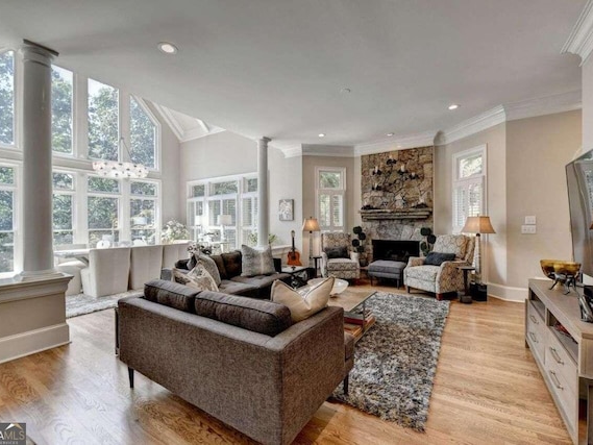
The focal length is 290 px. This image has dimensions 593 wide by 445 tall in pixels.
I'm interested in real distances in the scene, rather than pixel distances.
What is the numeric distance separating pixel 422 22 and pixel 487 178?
335 centimetres

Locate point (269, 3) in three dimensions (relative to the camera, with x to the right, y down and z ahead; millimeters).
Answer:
(-210, -1689, 2222)

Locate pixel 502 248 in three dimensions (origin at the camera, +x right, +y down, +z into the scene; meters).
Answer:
(3.29, 0.41, 4.64)

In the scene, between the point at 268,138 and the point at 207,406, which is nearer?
the point at 207,406

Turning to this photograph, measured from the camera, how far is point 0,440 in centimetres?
159

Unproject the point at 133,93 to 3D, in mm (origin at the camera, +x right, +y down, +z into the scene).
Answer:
(-2190, -1740, 3852)

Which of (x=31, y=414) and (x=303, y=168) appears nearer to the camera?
(x=31, y=414)

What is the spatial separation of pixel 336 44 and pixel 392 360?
3000mm

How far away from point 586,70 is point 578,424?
120 inches

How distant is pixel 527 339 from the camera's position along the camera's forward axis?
9.33ft

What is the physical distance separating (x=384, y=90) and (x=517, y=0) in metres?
1.64

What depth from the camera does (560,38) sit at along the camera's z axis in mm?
2712

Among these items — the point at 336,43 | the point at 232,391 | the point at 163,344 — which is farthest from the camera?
the point at 336,43

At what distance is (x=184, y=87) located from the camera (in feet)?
11.9

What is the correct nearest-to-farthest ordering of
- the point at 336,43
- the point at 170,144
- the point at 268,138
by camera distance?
the point at 336,43, the point at 268,138, the point at 170,144

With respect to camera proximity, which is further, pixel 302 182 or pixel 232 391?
pixel 302 182

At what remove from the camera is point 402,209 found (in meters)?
6.01

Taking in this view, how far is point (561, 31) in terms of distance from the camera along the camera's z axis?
2.62m

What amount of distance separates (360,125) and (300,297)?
4222 millimetres

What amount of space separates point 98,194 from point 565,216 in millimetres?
9601

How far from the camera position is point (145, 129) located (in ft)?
27.9

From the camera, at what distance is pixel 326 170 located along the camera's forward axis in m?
6.77

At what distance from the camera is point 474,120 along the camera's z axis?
5002 mm
